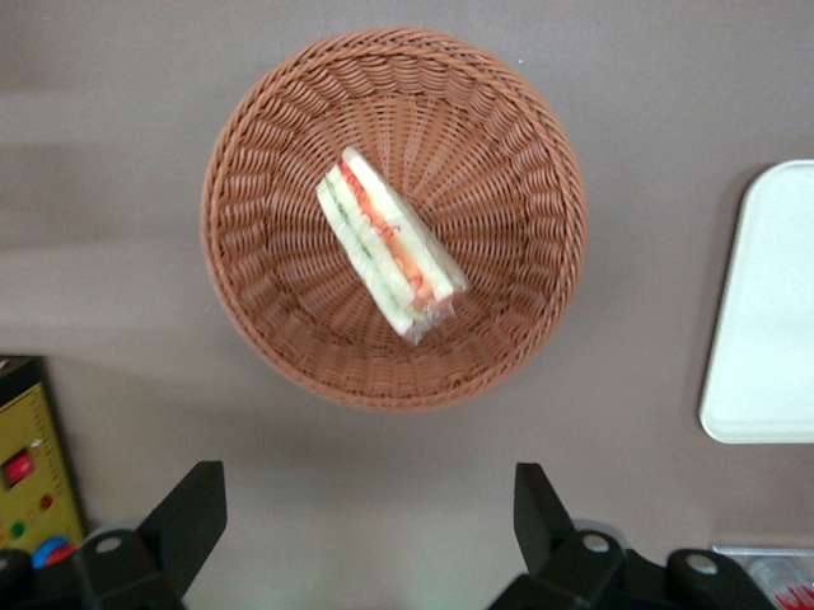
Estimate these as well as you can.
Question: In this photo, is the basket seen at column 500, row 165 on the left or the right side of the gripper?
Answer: right

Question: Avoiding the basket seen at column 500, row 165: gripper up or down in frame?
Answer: down

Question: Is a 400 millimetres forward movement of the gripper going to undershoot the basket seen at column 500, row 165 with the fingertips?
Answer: No.

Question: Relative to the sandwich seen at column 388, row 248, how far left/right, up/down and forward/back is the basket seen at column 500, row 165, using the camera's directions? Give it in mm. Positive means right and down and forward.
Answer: [87, -75, 64]

